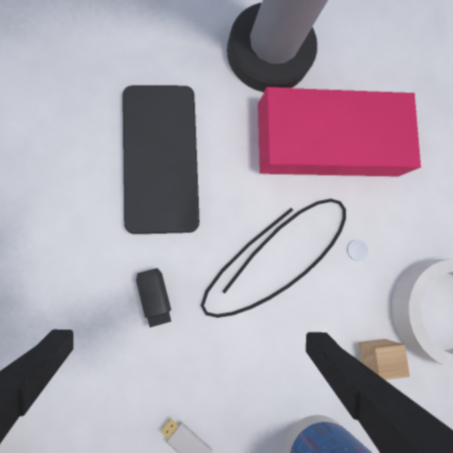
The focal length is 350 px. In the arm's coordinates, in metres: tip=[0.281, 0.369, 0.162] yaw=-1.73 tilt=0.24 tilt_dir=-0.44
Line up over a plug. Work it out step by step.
Plug: at (154, 296)
Spot straight below the gripper: (176, 299)
Gap right in the image ~ -0.021 m
Gap up in the image ~ 0.004 m
Image right, in the arm's axes = (cos(yaw), sin(yaw)) = (cos(-1.73), sin(-1.73)) = (-0.159, -0.987)
Image up, in the arm's axes = (-sin(yaw), cos(yaw)) = (0.987, -0.159)
Move = gap right * image right + gap up * image up = -0.021 * (-0.159, -0.987) + 0.004 * (0.987, -0.159) = (0.007, 0.020) m
Goal = tip + move = (0.281, 0.369) + (0.007, 0.020) = (0.288, 0.389) m
Length of the move = sqrt(0.007**2 + 0.020**2) = 0.021 m
Lined up before moving (within 0.02 m)? 0.021 >= 0.02, so no
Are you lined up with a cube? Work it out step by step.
Cube: at (385, 358)
Spot straight below the gripper: (176, 299)
Gap right in the image ~ 0.183 m
Gap up in the image ~ -0.049 m
Image right, in the arm's axes = (cos(yaw), sin(yaw)) = (cos(-1.73), sin(-1.73)) = (-0.159, -0.987)
Image up, in the arm's axes = (-sin(yaw), cos(yaw)) = (0.987, -0.159)
Move = gap right * image right + gap up * image up = 0.183 * (-0.159, -0.987) + (-0.049) * (0.987, -0.159) = (-0.077, -0.173) m
Goal = tip + move = (0.281, 0.369) + (-0.077, -0.173) = (0.204, 0.196) m
Length of the move = sqrt((-0.077)**2 + (-0.173)**2) = 0.189 m
Lined up (within 0.02 m)? 0.189 >= 0.02, so no
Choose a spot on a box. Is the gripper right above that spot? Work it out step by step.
Box: at (337, 132)
Spot straight below the gripper: (176, 299)
Gap right in the image ~ 0.146 m
Gap up in the image ~ 0.154 m
Image right, in the arm's axes = (cos(yaw), sin(yaw)) = (cos(-1.73), sin(-1.73)) = (-0.159, -0.987)
Image up, in the arm's axes = (-sin(yaw), cos(yaw)) = (0.987, -0.159)
Move = gap right * image right + gap up * image up = 0.146 * (-0.159, -0.987) + 0.154 * (0.987, -0.159) = (0.129, -0.169) m
Goal = tip + move = (0.281, 0.369) + (0.129, -0.169) = (0.410, 0.200) m
Length of the move = sqrt(0.129**2 + (-0.169)**2) = 0.213 m
Lined up (within 0.02 m)? 0.213 >= 0.02, so no
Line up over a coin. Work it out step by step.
Coin: at (357, 250)
Spot straight below the gripper: (176, 299)
Gap right in the image ~ 0.177 m
Gap up in the image ~ 0.048 m
Image right, in the arm's axes = (cos(yaw), sin(yaw)) = (cos(-1.73), sin(-1.73)) = (-0.159, -0.987)
Image up, in the arm's axes = (-sin(yaw), cos(yaw)) = (0.987, -0.159)
Move = gap right * image right + gap up * image up = 0.177 * (-0.159, -0.987) + 0.048 * (0.987, -0.159) = (0.019, -0.182) m
Goal = tip + move = (0.281, 0.369) + (0.019, -0.182) = (0.300, 0.187) m
Length of the move = sqrt(0.019**2 + (-0.182)**2) = 0.183 m
Lined up before moving (within 0.02 m)? 0.183 >= 0.02, so no
